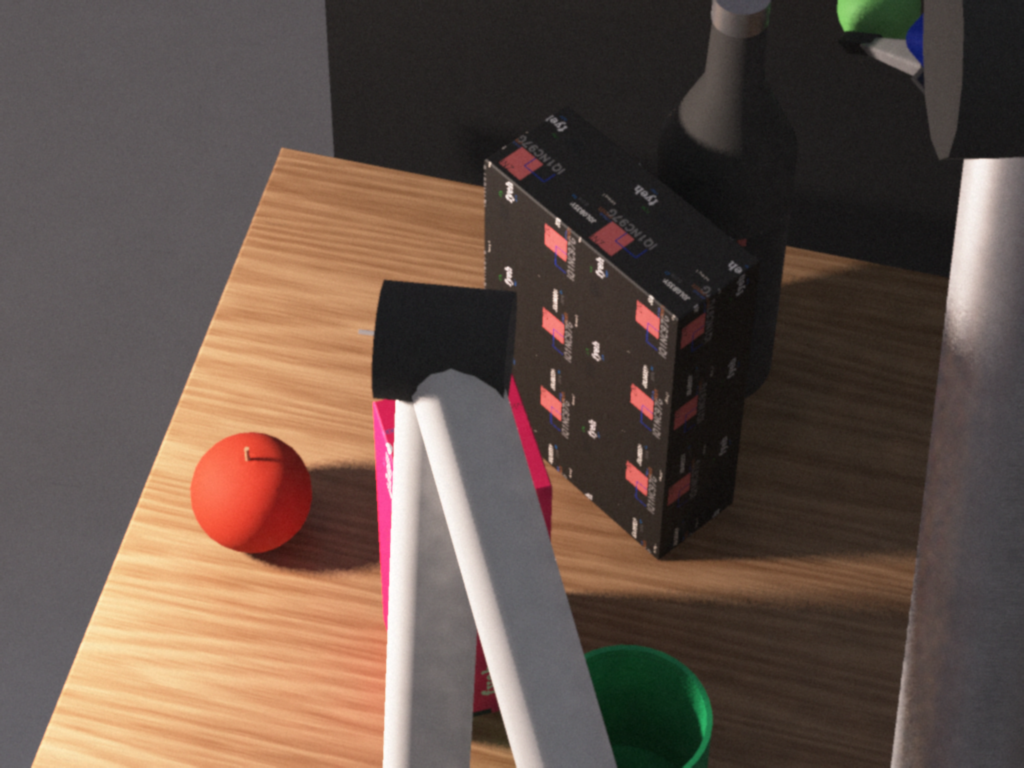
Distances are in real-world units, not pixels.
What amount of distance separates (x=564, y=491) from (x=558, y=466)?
15 mm

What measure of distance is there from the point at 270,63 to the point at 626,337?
162.9 centimetres

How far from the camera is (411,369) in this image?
1275mm

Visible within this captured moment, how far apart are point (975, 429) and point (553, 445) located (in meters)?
0.532

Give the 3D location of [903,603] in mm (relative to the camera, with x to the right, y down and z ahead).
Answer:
(218, 122, 1672)

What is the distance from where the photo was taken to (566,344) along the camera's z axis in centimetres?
162.8

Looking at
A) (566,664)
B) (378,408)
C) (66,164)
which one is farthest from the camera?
(66,164)

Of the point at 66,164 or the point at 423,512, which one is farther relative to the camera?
the point at 66,164

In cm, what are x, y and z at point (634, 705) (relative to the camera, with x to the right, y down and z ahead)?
(6.4, 16.9, 157.7)

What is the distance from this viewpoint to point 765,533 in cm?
170.1

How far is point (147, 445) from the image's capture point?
2834mm

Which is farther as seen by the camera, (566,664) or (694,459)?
(694,459)

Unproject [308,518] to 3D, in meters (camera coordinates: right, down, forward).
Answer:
(-0.116, 0.076, 1.705)

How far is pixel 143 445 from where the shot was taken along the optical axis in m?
2.834

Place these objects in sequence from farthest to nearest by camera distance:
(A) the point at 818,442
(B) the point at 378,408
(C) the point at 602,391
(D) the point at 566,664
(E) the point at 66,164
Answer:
(E) the point at 66,164
(A) the point at 818,442
(C) the point at 602,391
(B) the point at 378,408
(D) the point at 566,664

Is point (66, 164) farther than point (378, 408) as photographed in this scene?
Yes

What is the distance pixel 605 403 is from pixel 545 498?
0.161 metres

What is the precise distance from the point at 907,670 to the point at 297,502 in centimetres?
44.8

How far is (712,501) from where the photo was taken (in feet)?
5.546

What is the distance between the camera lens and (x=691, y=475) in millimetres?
1648

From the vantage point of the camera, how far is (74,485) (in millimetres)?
2805

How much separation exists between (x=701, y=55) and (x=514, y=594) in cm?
73.8

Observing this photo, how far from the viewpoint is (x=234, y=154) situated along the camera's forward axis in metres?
3.060
